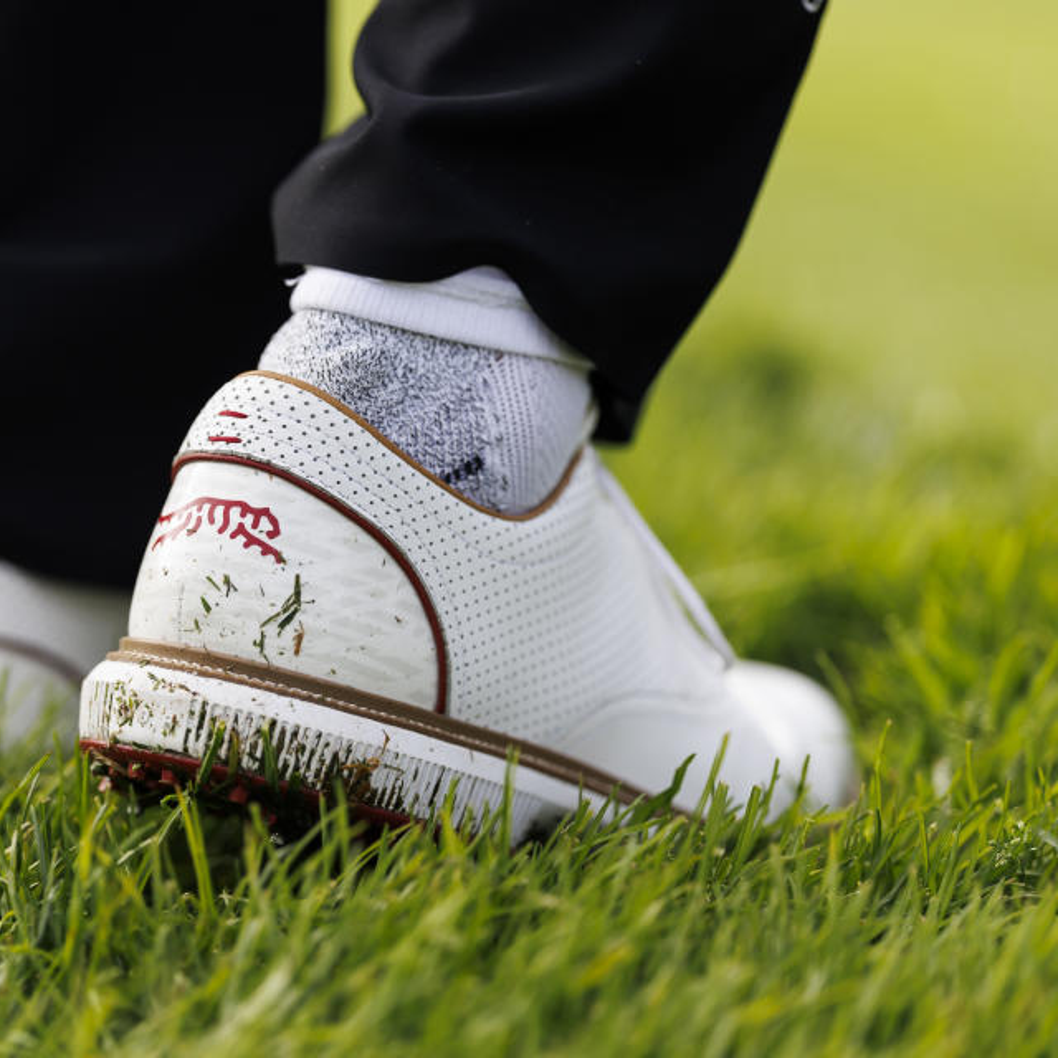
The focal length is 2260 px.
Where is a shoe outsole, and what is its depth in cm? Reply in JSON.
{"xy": [301, 754], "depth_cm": 57.5}
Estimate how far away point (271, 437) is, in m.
0.59
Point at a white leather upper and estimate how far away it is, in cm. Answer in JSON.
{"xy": [505, 602], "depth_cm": 61.9}
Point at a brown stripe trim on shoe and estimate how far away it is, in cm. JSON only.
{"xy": [377, 713], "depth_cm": 58.7}
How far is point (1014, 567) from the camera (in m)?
0.83
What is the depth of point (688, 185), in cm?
62.0
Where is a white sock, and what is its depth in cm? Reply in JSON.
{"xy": [445, 377], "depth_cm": 61.6}
